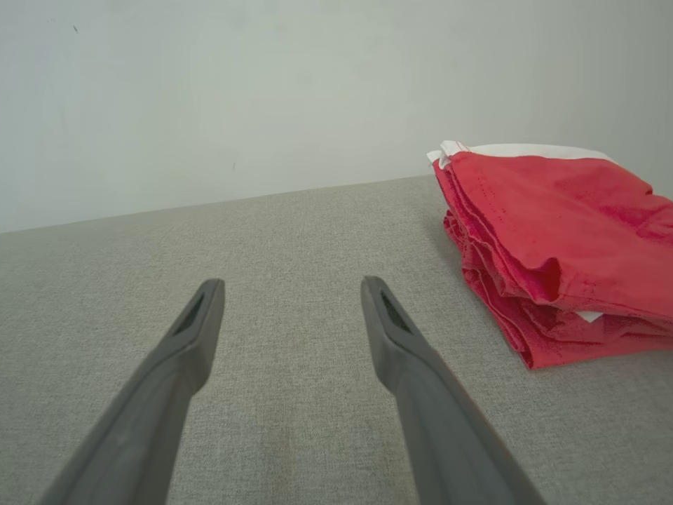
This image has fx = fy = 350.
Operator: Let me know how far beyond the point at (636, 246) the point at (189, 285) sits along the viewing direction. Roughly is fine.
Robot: 2 inches.
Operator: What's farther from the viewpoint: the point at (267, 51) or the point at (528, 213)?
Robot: The point at (267, 51).
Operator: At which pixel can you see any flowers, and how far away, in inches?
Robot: No flowers in view.
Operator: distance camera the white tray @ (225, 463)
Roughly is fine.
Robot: No white tray visible.
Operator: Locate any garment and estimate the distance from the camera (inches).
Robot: (585, 246), 8 inches
